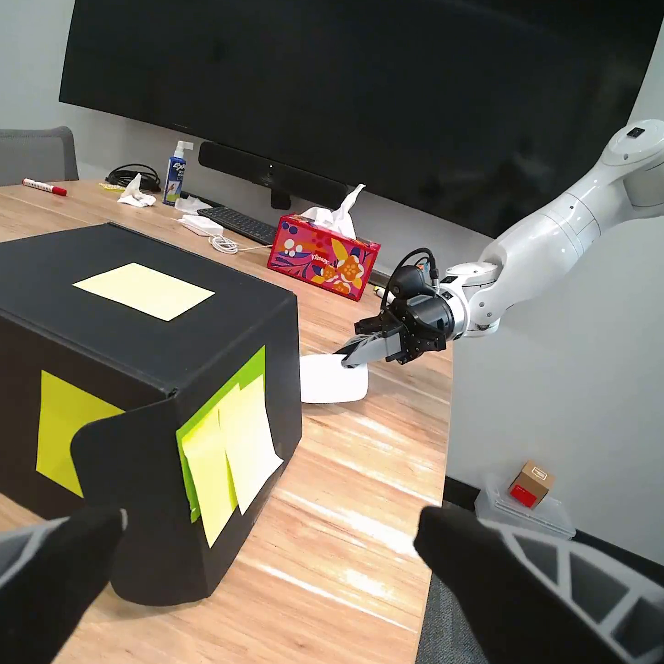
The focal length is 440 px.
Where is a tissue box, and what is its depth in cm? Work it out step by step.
Position in the image: (317, 255)
Edges: (274, 240), (370, 273)
Size in pixels = sqrt((370 - 274)^2 + (273 - 240)^2) = 102 px
Actual size ≈ 22.4 cm
Distance = focal length * actual size / size in pixels = 440 * 22.4 / 102 = 96.6 cm
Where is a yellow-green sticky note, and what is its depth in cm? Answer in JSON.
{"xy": [68, 407], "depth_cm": 25.0}
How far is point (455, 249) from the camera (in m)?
1.31
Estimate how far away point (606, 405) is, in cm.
137.8
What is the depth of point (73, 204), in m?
1.04
